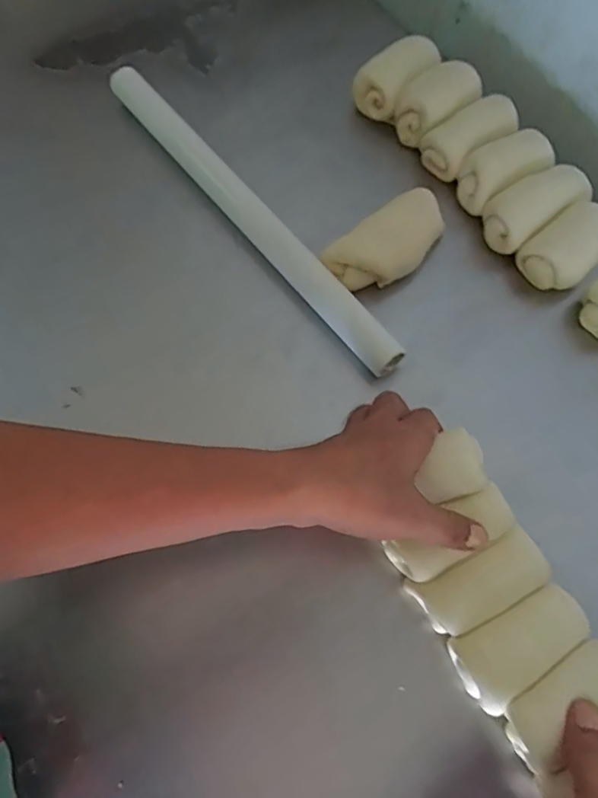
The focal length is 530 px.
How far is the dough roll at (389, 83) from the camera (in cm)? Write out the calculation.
Edge pixels: (424, 36), (359, 112)
Physical size ≈ 10.2 cm
Size in the image = √((424 − 359)² + (112 − 36)²) = 100 px
Depth = focal length × physical size / size in the image = 530 × 10.2 / 100 = 54.1 cm
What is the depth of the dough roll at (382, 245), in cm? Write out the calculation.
Edge pixels: (334, 276), (438, 204)
Physical size ≈ 11.4 cm
Size in the image = √((438 − 334)² + (276 − 204)²) = 126 px
Depth = focal length × physical size / size in the image = 530 × 11.4 / 126 = 48.0 cm
